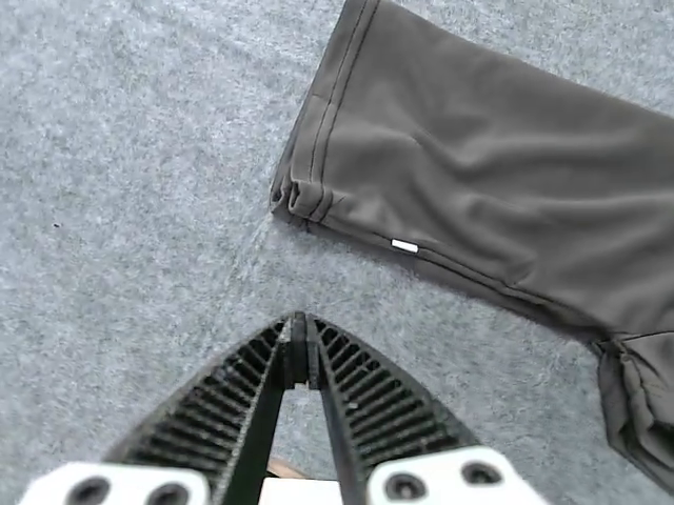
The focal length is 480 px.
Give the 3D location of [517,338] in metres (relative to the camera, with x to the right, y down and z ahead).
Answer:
(0.109, 0.051, 0.270)

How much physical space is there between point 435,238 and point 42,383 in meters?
0.23

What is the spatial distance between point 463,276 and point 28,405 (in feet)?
0.82

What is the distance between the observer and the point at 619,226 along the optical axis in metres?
0.28

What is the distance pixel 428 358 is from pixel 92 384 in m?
0.18

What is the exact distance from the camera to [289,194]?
0.27m

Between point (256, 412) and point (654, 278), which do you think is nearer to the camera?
point (256, 412)

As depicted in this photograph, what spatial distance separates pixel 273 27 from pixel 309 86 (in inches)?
1.74

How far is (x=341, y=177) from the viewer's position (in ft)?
0.92

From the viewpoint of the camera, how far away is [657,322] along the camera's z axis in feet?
0.89

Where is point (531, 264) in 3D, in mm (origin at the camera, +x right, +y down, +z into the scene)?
(119, 10, 276)

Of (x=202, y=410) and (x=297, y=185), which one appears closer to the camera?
(x=202, y=410)

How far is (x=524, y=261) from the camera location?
0.28m

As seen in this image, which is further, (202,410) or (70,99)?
(70,99)

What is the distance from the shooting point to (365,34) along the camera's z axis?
0.30 meters

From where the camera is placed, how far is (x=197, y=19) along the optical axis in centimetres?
29.7

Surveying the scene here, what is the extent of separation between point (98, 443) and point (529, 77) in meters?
0.33

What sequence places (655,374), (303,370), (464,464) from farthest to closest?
(655,374), (303,370), (464,464)

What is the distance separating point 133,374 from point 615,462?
0.27 m

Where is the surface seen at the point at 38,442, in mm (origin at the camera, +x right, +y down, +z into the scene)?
(-152, 104, 256)

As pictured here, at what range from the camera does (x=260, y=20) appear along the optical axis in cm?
29.8

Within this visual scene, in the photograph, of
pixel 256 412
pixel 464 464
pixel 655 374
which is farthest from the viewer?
pixel 655 374

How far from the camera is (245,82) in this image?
0.29 meters
